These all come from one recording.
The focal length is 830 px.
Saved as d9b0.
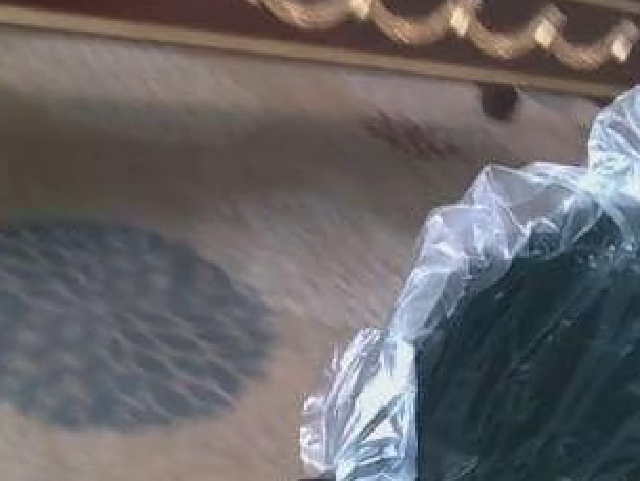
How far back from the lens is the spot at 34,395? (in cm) 72.2
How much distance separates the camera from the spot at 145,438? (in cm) 71.4
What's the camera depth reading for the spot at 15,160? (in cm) 109.5
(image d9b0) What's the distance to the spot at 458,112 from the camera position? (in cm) 181.8
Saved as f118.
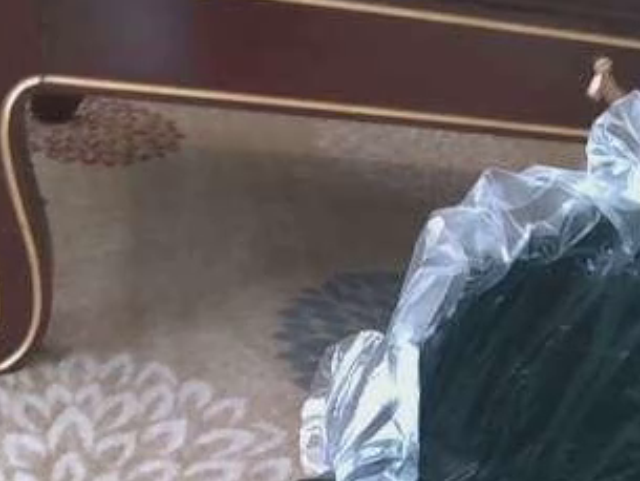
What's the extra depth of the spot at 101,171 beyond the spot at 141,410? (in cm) 47.2
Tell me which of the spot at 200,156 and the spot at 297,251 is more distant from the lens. spot at 200,156
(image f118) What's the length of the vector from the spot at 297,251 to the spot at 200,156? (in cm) 33.0
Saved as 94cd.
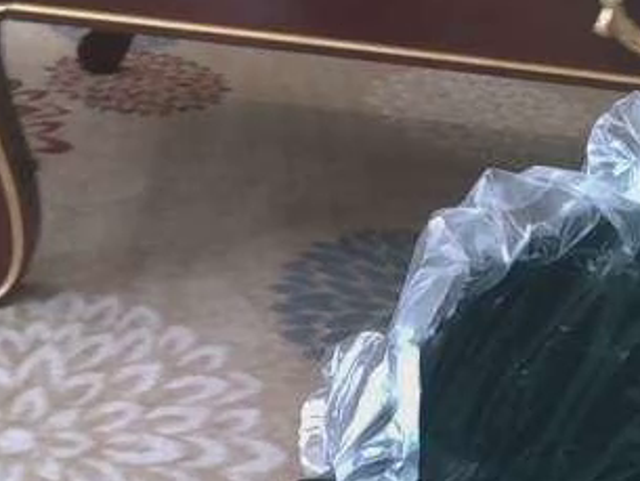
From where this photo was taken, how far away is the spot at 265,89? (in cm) 148.0
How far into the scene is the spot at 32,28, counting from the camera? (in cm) 156.1
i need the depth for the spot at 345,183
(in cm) 120.4
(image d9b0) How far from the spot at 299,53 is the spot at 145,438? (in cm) 36.0
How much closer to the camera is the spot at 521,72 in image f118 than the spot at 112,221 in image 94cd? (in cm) 24.7
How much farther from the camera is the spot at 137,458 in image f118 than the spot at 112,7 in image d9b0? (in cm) 11.5
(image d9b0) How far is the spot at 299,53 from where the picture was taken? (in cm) 73.2
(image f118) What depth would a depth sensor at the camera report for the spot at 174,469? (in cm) 75.7
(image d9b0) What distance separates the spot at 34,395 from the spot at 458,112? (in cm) 129.4
